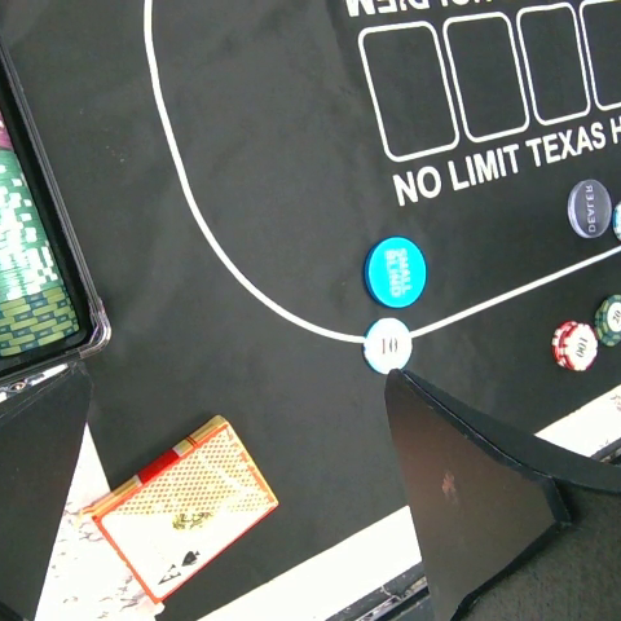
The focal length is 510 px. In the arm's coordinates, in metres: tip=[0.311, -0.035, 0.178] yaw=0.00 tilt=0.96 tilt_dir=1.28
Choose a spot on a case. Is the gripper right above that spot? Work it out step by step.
Case: at (35, 369)
Going straight down, the gripper lands at: (144, 355)
Gap right in the image ≈ -0.059 m
Gap up in the image ≈ -0.004 m
Image right, in the arm's axes = (cos(yaw), sin(yaw)) = (cos(0.00), sin(0.00)) = (1.000, 0.000)
Image up, in the arm's axes = (-sin(yaw), cos(yaw)) = (0.000, 1.000)
Move = gap right * image right + gap up * image up = -0.059 * (1.000, 0.000) + (-0.004) * (0.000, 1.000) = (-0.059, -0.004) m
Target = tip + move = (0.311, -0.035) + (-0.059, -0.004) = (0.252, -0.039) m
Distance to move = sqrt((-0.059)^2 + (-0.004)^2) = 0.059 m
Lined up (within 0.02 m)? 0.059 >= 0.02, so no
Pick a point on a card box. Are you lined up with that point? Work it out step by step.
Card box: at (188, 515)
Going straight down, the gripper lands at: (144, 355)
Gap right in the image ≈ 0.022 m
Gap up in the image ≈ -0.093 m
Image right, in the arm's axes = (cos(yaw), sin(yaw)) = (cos(0.00), sin(0.00)) = (1.000, 0.000)
Image up, in the arm's axes = (-sin(yaw), cos(yaw)) = (0.000, 1.000)
Move = gap right * image right + gap up * image up = 0.022 * (1.000, 0.000) + (-0.093) * (0.000, 1.000) = (0.022, -0.093) m
Target = tip + move = (0.311, -0.035) + (0.022, -0.093) = (0.333, -0.128) m
Distance to move = sqrt(0.022^2 + (-0.093)^2) = 0.096 m
Lined up (within 0.02 m)? 0.096 >= 0.02, so no
